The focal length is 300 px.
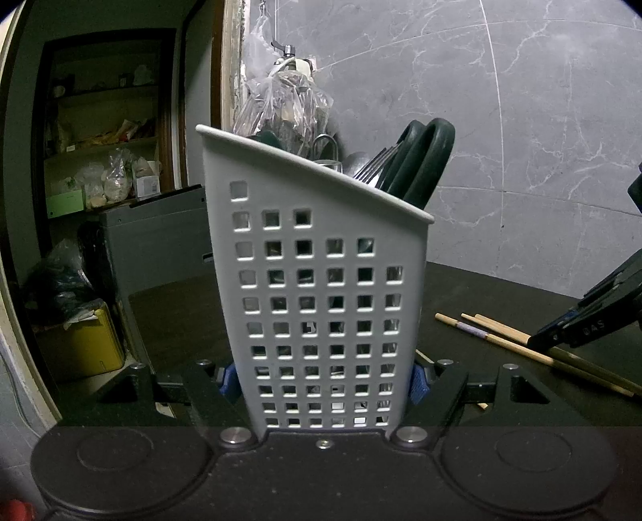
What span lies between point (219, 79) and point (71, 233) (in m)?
1.337

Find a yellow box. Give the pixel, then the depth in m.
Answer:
(80,345), 1.128 m

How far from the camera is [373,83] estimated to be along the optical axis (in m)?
0.520

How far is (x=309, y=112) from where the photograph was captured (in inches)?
20.09

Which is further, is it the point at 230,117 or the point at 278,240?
the point at 230,117

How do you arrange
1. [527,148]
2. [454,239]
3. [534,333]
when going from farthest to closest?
[454,239]
[527,148]
[534,333]

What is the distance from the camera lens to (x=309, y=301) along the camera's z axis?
89 millimetres

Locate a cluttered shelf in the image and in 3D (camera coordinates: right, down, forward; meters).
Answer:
(100, 140), at (-1.358, -0.830, 1.298)

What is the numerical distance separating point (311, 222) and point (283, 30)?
0.921 m

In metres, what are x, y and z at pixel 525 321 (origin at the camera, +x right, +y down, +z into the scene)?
(0.238, 0.052, 0.298)

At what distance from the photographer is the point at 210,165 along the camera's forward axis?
0.243 feet

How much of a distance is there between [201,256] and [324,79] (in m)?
0.790

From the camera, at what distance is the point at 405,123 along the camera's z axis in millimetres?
500

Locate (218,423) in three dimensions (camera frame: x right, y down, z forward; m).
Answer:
(-0.026, 0.035, 0.063)

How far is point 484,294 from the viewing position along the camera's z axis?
0.382 metres

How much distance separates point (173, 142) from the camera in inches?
61.25

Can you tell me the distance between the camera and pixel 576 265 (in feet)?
1.096

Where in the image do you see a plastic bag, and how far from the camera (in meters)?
(277, 100), 0.490 meters

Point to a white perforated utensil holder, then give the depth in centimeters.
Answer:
(321, 281), 8.5 centimeters

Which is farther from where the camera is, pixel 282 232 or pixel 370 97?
pixel 370 97
